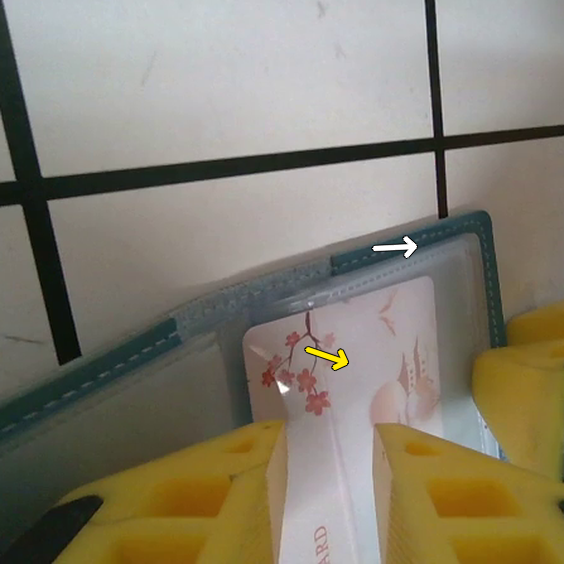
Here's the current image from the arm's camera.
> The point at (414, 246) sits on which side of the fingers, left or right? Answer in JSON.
{"result": "right"}
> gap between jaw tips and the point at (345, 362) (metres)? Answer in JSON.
{"result_m": 0.027}
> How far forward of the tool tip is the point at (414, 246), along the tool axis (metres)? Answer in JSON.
{"result_m": 0.054}
